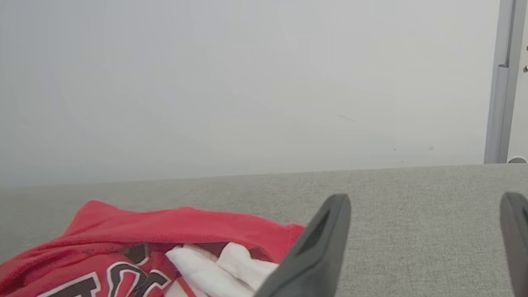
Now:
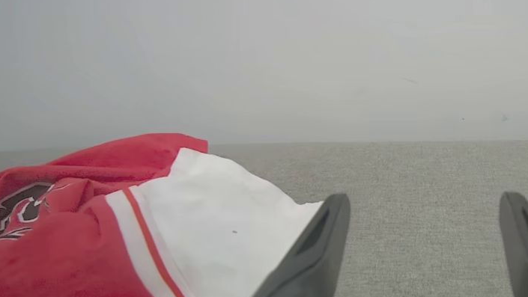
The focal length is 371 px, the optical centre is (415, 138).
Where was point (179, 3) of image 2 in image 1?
[128, 51]
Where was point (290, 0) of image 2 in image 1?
[234, 49]
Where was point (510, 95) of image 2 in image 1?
[435, 128]
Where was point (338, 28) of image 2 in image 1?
[278, 72]
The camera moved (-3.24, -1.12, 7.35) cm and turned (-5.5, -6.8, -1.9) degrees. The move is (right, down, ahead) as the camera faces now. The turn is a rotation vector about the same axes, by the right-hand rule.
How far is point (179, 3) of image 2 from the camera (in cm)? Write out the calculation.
In image 1: (128, 51)
Lens distortion: too large to triangulate
Depth ≈ 48.7 cm
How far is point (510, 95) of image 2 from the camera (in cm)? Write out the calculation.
In image 1: (435, 128)
Lens distortion: small
Without the rotation = (435, 128) rotated by (5.5, 6.8, 1.9) degrees = (481, 93)
Parallax in x = 481 − 510 = -29 px
Pixels from centre = 481 − 415 = 66 px
Depth = (focal length × move right − pixels from centre × move ahead) ÷ parallax = (371 × (-3.24) − 66 × 7.35) ÷ (-29) = (-1202.04 − 485.1) ÷ (-29) = -1687.14 ÷ (-29) = 58.2 cm
